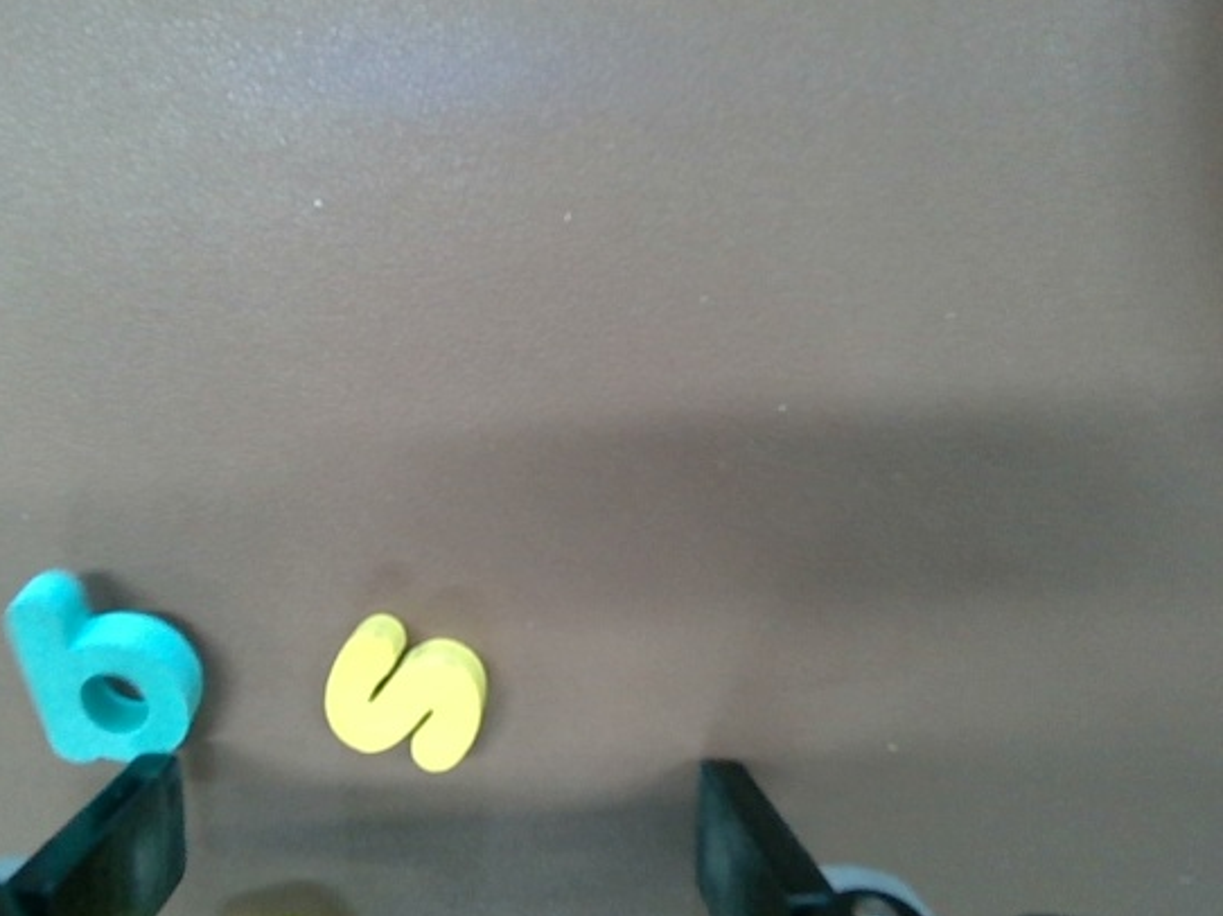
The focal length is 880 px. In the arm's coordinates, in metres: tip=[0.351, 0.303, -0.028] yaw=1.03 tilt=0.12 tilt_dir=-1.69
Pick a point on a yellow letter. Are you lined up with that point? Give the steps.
Yellow letter: pixel (389, 698)
Where the gripper would land: (449, 772)
Offset right in the picture: about -0.005 m
Offset up in the picture: about 0.026 m
Picture right, in the arm's axes = (cos(yaw), sin(yaw)) = (cos(1.03), sin(1.03)) = (0.515, 0.857)
Picture up, in the arm's axes = (-sin(yaw), cos(yaw)) = (-0.857, 0.515)
Move = offset right * picture right + offset up * picture up = -0.005 * (0.515, 0.857) + 0.026 * (-0.857, 0.515) = (-0.025, 0.009) m
Goal = tip + move = (0.351, 0.303) + (-0.025, 0.009) = (0.326, 0.312) m
Distance to move = sqrt((-0.025)^2 + 0.009^2) = 0.027 m
Lined up (within 0.02 m)? 0.027 >= 0.02, so no
